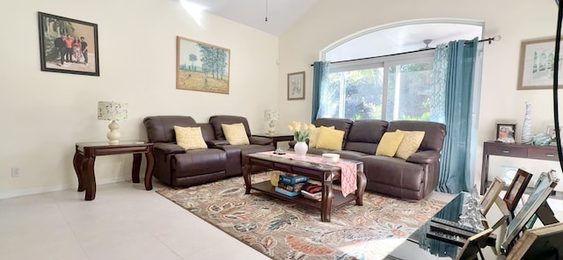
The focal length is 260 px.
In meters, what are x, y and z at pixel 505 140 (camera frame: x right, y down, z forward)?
(2.75, 0.14, 3.24)

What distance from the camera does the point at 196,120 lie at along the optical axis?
4719mm

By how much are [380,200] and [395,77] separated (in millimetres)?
2298

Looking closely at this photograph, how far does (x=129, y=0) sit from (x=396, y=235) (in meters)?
4.49

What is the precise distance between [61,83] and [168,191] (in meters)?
1.91

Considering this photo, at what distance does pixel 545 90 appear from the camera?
10.3 feet

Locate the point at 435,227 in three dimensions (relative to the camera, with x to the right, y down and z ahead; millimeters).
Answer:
(825, 523, 1416)

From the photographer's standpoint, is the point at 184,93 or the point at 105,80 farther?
the point at 184,93

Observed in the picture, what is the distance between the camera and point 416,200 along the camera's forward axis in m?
3.15

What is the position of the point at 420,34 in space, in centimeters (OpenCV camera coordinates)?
(232, -160, 440)

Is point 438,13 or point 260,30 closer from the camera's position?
point 438,13

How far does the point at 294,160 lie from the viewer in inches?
115

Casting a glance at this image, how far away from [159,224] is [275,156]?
1.38 m

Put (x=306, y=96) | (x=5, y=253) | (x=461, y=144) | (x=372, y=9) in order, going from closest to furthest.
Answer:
(x=5, y=253)
(x=461, y=144)
(x=372, y=9)
(x=306, y=96)

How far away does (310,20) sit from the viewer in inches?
212

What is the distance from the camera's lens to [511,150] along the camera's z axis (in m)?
3.09

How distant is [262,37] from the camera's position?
5691mm

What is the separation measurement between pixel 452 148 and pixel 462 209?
88.9 inches

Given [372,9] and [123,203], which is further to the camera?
[372,9]

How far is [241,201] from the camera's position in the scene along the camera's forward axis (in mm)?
3064

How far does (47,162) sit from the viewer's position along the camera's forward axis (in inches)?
130

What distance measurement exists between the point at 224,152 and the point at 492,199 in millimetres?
3205

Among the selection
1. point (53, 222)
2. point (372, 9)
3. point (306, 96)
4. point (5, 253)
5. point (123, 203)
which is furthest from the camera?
point (306, 96)
